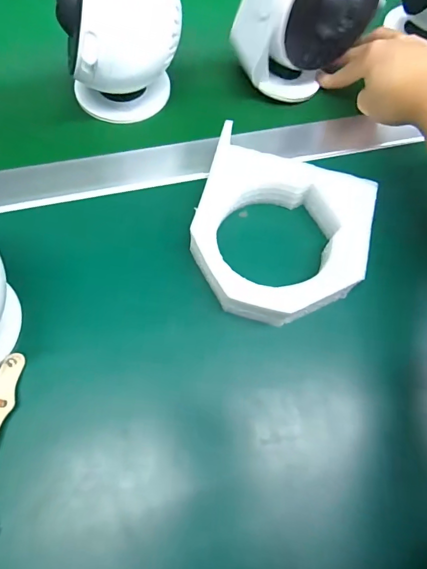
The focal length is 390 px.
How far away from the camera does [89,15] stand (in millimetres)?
265

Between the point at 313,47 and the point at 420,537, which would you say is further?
the point at 313,47

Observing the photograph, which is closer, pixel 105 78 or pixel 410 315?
pixel 105 78

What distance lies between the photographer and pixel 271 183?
29.9cm

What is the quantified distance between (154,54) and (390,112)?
188mm

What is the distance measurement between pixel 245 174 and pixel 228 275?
0.086 metres

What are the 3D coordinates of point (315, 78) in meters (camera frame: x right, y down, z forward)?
(0.098, -0.197, 0.379)

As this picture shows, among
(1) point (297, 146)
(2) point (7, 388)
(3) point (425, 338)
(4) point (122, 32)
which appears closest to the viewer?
(2) point (7, 388)

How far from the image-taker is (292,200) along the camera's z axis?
0.312 m

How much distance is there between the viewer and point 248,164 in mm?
300

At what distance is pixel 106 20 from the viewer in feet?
0.892

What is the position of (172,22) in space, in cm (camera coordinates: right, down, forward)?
(-3.1, -19.6, 29.5)

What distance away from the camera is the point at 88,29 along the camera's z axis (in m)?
0.269

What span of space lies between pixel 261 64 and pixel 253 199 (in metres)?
0.119

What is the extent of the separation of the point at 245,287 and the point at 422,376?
0.166 metres

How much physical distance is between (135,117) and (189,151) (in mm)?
60

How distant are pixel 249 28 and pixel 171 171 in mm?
129

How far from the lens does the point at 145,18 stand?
0.933ft

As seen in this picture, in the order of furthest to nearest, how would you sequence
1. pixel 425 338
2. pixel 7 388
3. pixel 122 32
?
pixel 425 338 → pixel 122 32 → pixel 7 388

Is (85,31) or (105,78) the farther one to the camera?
(105,78)

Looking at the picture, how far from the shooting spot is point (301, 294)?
0.847 feet

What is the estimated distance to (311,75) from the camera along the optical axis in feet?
1.240

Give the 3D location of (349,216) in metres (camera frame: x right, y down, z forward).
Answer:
(0.097, -0.049, 0.282)
